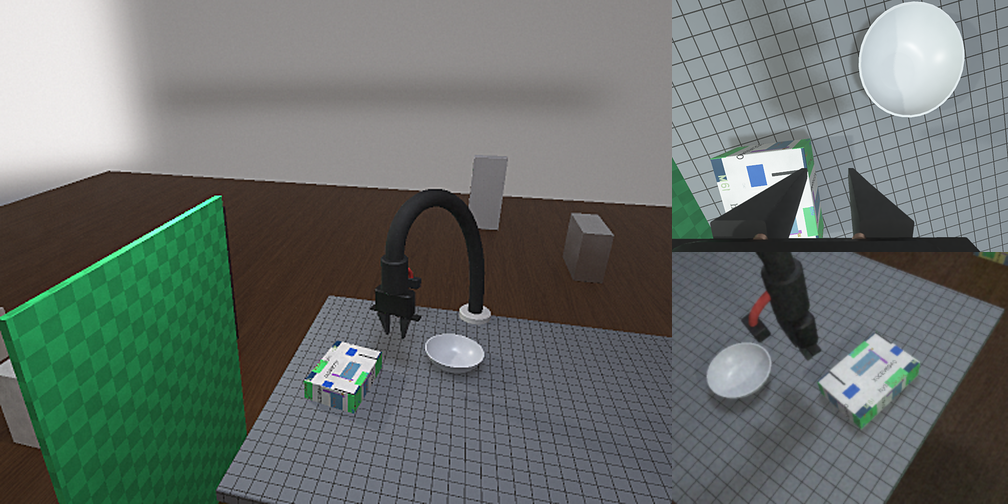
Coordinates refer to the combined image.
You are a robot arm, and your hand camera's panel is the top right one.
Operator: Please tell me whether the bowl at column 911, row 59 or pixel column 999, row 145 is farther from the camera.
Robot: pixel column 999, row 145
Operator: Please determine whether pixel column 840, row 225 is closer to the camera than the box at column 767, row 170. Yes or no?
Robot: no
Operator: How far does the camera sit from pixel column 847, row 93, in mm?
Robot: 210
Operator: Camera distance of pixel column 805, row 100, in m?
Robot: 0.208
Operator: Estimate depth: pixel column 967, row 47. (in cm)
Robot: 20.9
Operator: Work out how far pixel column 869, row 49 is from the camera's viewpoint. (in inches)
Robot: 7.1
